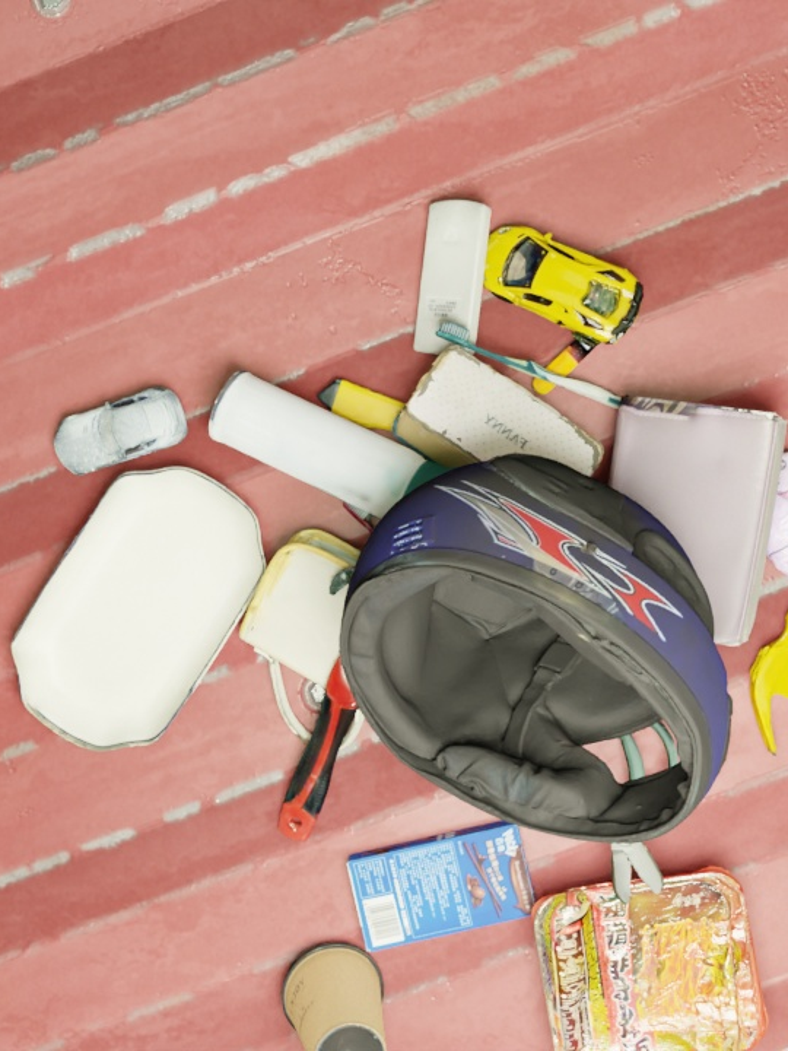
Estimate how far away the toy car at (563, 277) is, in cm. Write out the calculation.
Edge pixels: (487, 249), (636, 317)
Actual size parallel to the image plane ≈ 14.2 cm
Size in the image = √((636 − 487)² + (317 − 249)²) = 164 px
Focal length ≈ 1340 px
Distance from the camera = focal length × actual size / size in the image = 1340 × 14.2 / 164 = 116.0 cm
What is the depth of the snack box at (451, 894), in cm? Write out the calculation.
Edge pixels: (356, 905), (528, 866)
Actual size parallel to the image plane ≈ 15.8 cm
Size in the image = √((528 − 356)² + (905 − 866)²) = 176 px
Distance from the camera = focal length × actual size / size in the image = 1340 × 15.8 / 176 = 120.3 cm
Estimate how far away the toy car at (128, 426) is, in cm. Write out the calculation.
Edge pixels: (54, 452), (184, 409)
Actual size parallel to the image plane ≈ 12.1 cm
Size in the image = √((184 − 54)² + (452 − 409)²) = 137 px
Distance from the camera = focal length × actual size / size in the image = 1340 × 12.1 / 137 = 118.4 cm
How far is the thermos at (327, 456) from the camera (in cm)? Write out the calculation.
Edge pixels: (217, 395), (408, 491)
Actual size parallel to the image plane ≈ 18.4 cm
Size in the image = √((408 − 217)² + (491 − 395)²) = 214 px
Distance from the camera = focal length × actual size / size in the image = 1340 × 18.4 / 214 = 115.2 cm
